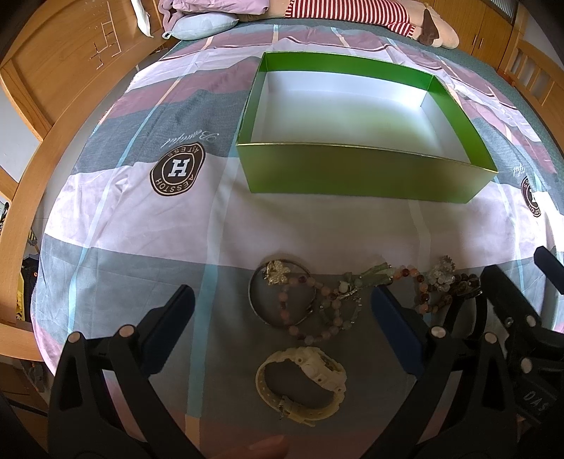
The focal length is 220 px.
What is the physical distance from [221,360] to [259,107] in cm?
26.6

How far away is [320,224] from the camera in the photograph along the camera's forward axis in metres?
0.201

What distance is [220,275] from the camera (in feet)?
0.606

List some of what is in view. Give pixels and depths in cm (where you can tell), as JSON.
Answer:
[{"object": "bed", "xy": [134, 226], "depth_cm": 20.9}, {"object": "green box", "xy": [360, 173], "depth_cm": 17.6}, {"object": "tangled bead bracelets", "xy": [328, 307]}]

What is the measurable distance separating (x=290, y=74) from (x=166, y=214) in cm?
25.7

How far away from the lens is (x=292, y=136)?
249 millimetres

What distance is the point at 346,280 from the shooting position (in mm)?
178

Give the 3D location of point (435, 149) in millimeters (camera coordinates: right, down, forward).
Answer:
(219, -108, 239)

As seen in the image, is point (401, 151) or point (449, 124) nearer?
point (401, 151)

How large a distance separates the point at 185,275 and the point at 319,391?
0.158 m

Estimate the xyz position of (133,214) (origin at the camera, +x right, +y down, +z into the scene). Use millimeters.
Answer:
(-178, -13, 215)

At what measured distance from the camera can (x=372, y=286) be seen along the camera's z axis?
174 mm

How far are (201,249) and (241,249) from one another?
40 mm

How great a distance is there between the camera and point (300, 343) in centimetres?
15.8

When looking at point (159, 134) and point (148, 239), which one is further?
point (159, 134)

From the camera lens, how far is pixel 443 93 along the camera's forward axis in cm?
20.6

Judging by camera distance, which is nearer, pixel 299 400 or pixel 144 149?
pixel 299 400

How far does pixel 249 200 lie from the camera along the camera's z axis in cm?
21.5
